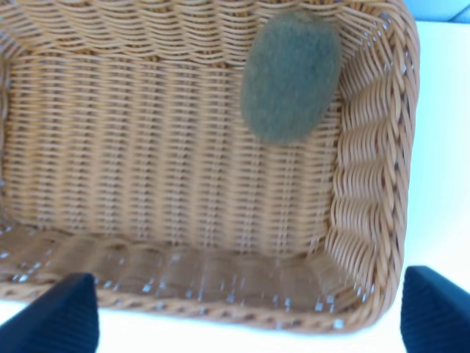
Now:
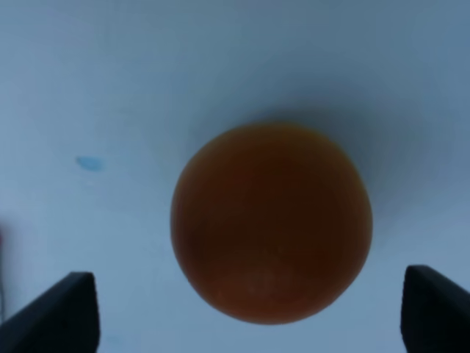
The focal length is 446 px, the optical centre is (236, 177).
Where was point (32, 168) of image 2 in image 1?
out of view
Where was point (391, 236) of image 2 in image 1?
out of view
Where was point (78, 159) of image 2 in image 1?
out of view
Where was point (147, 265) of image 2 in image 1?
out of view
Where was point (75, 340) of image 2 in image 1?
on the gripper
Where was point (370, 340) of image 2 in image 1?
out of view
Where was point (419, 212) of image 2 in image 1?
out of view
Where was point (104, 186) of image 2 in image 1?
out of view
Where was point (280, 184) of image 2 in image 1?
out of view
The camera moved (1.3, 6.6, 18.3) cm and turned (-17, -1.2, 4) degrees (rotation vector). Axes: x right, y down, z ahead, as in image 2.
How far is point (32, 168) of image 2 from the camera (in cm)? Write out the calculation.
In image 1: out of view, so can't triangulate
Depth by eye ≈ 18.6 cm
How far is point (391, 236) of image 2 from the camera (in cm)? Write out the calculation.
In image 1: out of view, so can't triangulate
Depth by eye ≈ 18.0 cm
